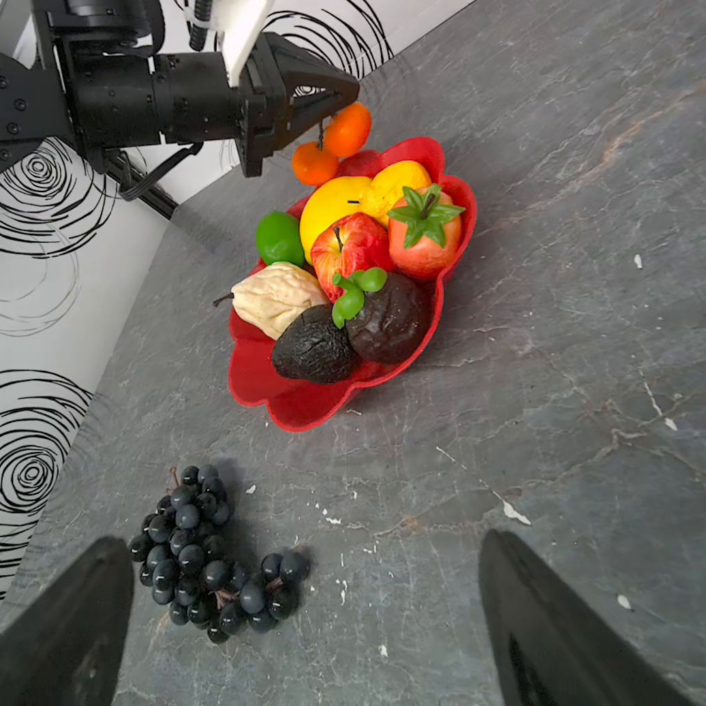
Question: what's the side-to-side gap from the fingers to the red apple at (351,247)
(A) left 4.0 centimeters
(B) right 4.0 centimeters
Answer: B

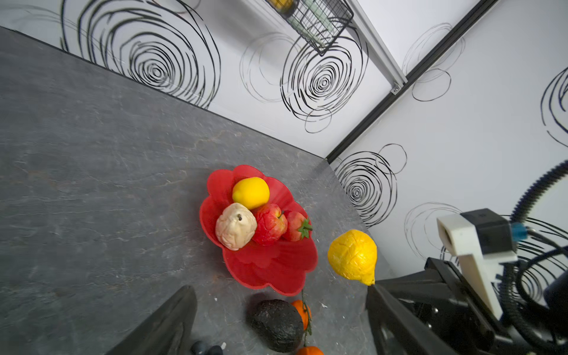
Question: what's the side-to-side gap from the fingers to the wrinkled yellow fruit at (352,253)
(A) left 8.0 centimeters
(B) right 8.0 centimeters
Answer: B

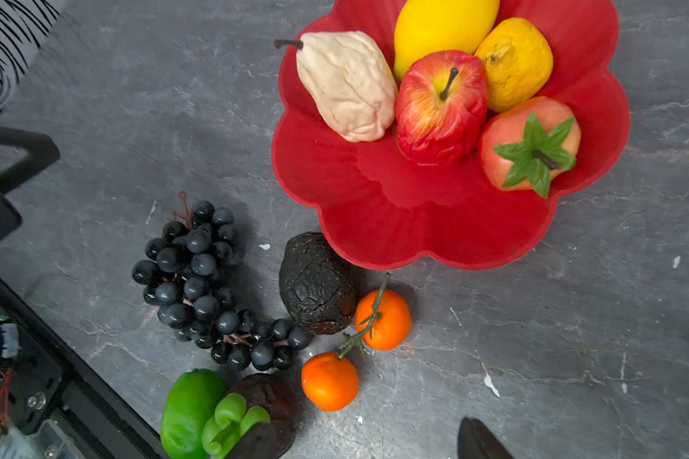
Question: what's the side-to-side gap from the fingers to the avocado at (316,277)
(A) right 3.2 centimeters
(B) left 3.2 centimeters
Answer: B

